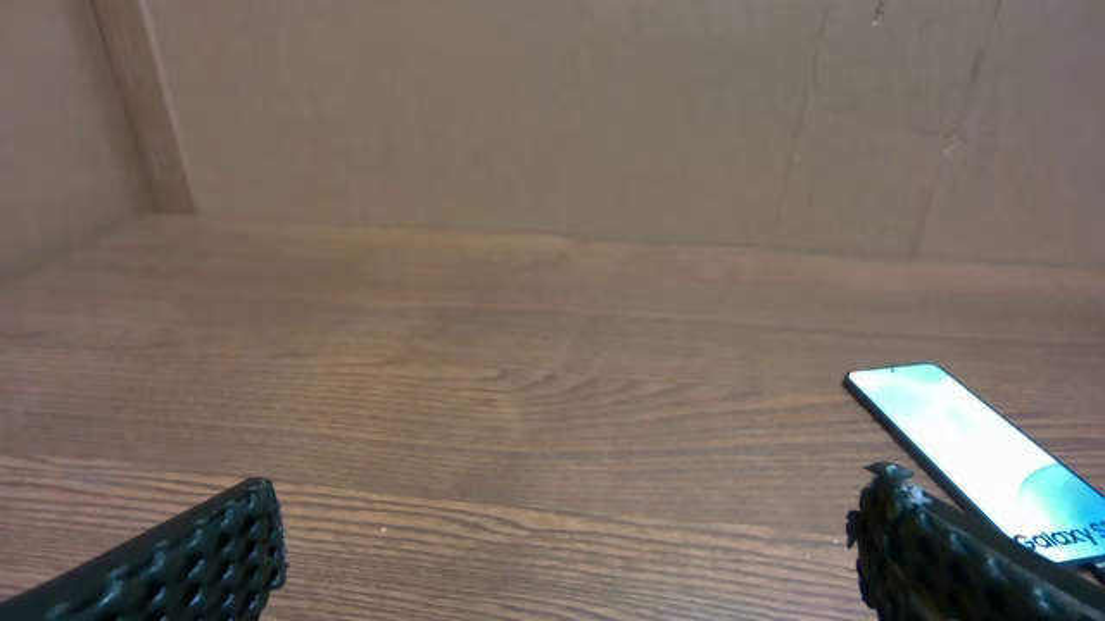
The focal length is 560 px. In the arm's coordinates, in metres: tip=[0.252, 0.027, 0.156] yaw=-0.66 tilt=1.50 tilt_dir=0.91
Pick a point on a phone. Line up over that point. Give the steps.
Phone: pixel (1003, 476)
Spot straight below the gripper: below the image
Offset right in the image ≈ 0.261 m
Offset up in the image ≈ 0.162 m
Image right, in the arm's axes = (cos(yaw), sin(yaw)) = (cos(-0.66), sin(-0.66)) = (0.790, -0.613)
Image up, in the arm's axes = (-sin(yaw), cos(yaw)) = (0.613, 0.790)
Move = offset right × image right + offset up × image up = 0.261 × (0.790, -0.613) + 0.162 × (0.613, 0.790) = (0.305, -0.032) m
Goal = tip + move = (0.252, 0.027) + (0.305, -0.032) = (0.557, -0.005) m
Distance to move = √(0.305² + (-0.032)²) = 0.307 m
Lined up before the move (within 0.02 m)? 0.307 ≥ 0.02, so no
